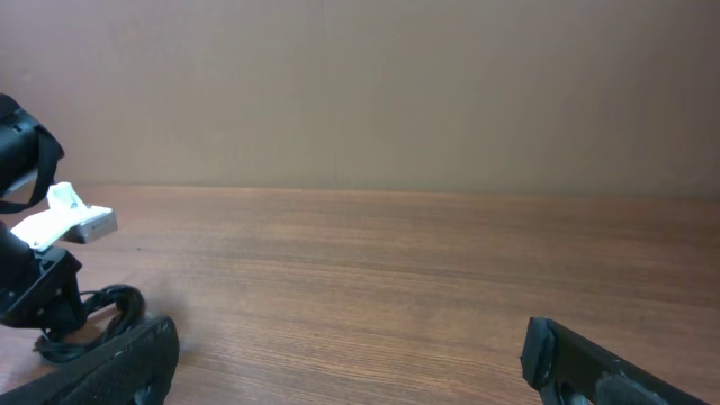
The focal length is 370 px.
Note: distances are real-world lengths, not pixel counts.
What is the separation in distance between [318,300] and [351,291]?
3.7cm

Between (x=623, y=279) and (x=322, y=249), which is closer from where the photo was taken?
(x=623, y=279)

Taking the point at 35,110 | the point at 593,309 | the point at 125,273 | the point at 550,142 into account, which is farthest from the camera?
the point at 35,110

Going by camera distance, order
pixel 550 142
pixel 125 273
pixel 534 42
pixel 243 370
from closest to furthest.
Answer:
pixel 243 370 < pixel 125 273 < pixel 534 42 < pixel 550 142

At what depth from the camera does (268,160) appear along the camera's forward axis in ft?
2.251

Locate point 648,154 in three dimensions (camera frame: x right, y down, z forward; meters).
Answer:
(0.430, -0.069, 0.531)

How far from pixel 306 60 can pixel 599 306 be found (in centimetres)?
51.5

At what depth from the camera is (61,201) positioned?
1.164 ft

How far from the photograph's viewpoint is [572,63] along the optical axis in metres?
0.504

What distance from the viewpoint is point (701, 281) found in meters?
0.366

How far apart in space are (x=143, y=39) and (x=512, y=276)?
2.297 ft

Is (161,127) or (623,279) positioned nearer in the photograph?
(623,279)

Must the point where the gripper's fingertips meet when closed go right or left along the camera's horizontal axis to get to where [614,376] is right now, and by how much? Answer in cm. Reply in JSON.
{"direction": "right", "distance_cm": 4.7}

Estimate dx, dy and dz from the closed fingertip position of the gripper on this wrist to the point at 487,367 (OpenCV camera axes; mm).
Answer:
(108, 102, 204)

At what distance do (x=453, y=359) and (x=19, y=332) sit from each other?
17.56 inches

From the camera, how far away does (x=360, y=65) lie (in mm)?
572

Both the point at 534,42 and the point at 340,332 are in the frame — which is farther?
the point at 534,42

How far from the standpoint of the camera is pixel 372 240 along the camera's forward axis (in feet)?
1.626

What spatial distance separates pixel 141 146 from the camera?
2.428ft

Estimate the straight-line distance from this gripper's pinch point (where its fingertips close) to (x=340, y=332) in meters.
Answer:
0.269

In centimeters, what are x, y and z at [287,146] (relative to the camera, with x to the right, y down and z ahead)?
(-12.6, -10.0, 66.5)

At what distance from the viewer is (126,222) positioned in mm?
616

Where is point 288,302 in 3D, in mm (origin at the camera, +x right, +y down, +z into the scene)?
(-73, 108, 393)

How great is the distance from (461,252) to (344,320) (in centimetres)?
17.5

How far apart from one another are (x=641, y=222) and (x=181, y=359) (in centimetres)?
56.8

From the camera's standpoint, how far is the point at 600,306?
1.140ft

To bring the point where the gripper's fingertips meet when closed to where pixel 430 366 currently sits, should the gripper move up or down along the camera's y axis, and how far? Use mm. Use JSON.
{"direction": "down", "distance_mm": 103}
